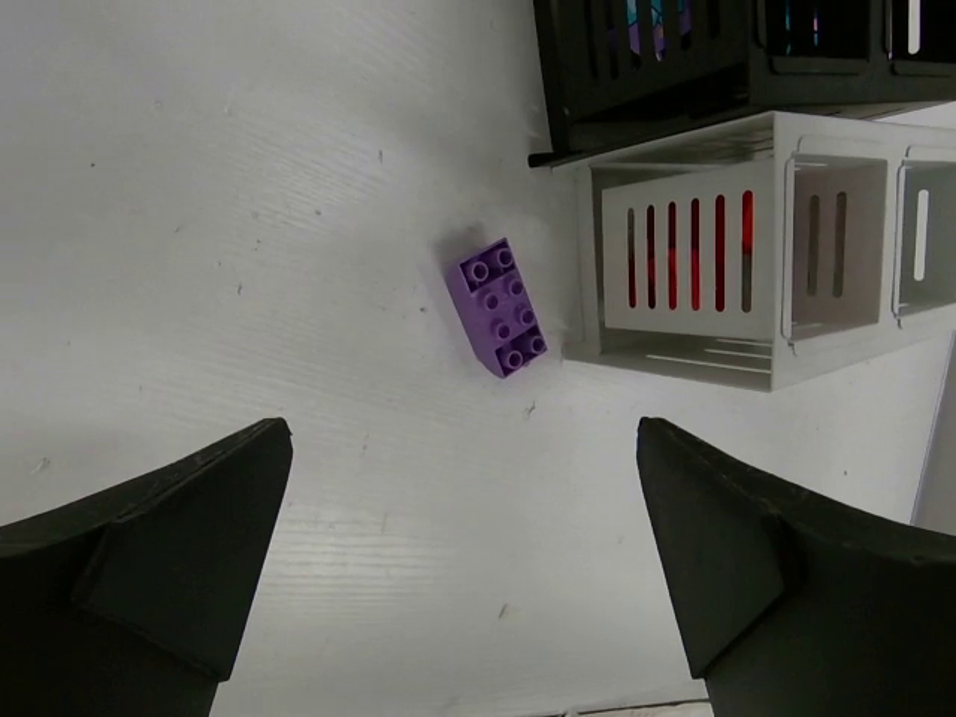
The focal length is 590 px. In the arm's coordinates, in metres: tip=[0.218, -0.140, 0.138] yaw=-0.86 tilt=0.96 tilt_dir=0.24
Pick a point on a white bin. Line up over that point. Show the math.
White bin: pixel (702, 335)
Where the gripper would land: (307, 385)
Gap right in the image ~ 0.156 m
Gap up in the image ~ 0.022 m
Image right, in the arm's axes = (cos(yaw), sin(yaw)) = (cos(-0.86), sin(-0.86)) = (0.652, -0.758)
Image up, in the arm's axes = (-sin(yaw), cos(yaw)) = (0.758, 0.652)
Move = gap right * image right + gap up * image up = 0.156 * (0.652, -0.758) + 0.022 * (0.758, 0.652) = (0.118, -0.104) m
Goal = tip + move = (0.218, -0.140) + (0.118, -0.104) = (0.336, -0.244) m
Length of the move = sqrt(0.118**2 + (-0.104)**2) = 0.157 m
Lined up already (within 0.02 m)? 0.157 >= 0.02, so no
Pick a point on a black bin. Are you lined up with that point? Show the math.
Black bin: pixel (659, 90)
Where the gripper would land: (307, 385)
Gap right in the image ~ 0.123 m
Gap up in the image ~ 0.124 m
Image right, in the arm's axes = (cos(yaw), sin(yaw)) = (cos(-0.86), sin(-0.86)) = (0.652, -0.758)
Image up, in the arm's axes = (-sin(yaw), cos(yaw)) = (0.758, 0.652)
Move = gap right * image right + gap up * image up = 0.123 * (0.652, -0.758) + 0.124 * (0.758, 0.652) = (0.174, -0.012) m
Goal = tip + move = (0.218, -0.140) + (0.174, -0.012) = (0.392, -0.152) m
Length of the move = sqrt(0.174**2 + (-0.012)**2) = 0.174 m
Lined up (within 0.02 m)? 0.174 >= 0.02, so no
